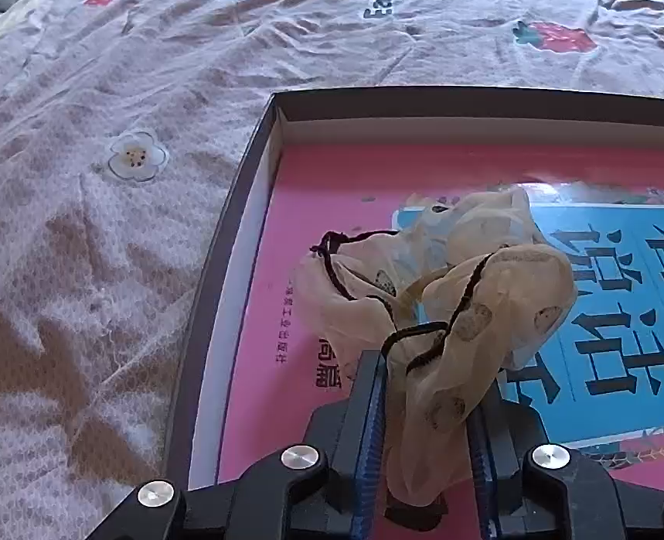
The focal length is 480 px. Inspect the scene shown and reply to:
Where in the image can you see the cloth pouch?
(437,300)

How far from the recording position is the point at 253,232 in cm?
20.1

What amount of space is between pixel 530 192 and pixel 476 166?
31mm

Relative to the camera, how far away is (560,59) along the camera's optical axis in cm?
29.8

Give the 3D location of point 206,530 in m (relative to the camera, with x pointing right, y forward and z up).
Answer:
(-0.022, 0.068, -0.042)

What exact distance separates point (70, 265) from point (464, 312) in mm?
181

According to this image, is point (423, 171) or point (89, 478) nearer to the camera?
point (89, 478)

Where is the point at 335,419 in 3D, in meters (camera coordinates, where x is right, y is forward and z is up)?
(0.000, 0.094, -0.030)

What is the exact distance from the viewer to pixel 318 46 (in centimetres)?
31.7

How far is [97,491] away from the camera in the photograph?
0.474 feet

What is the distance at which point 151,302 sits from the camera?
191 mm

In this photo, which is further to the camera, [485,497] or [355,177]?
[355,177]

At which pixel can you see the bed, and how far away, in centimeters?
(50,175), 23.4 centimeters

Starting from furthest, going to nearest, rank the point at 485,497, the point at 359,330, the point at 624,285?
the point at 624,285 → the point at 359,330 → the point at 485,497

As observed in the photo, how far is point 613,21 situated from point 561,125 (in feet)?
0.777

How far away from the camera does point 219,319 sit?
6.48 inches

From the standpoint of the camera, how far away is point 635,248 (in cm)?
18.0

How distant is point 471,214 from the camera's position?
0.419ft

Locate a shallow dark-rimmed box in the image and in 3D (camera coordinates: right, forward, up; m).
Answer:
(514,101), at (0.094, 0.226, 0.089)

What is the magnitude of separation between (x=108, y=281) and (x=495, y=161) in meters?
0.195
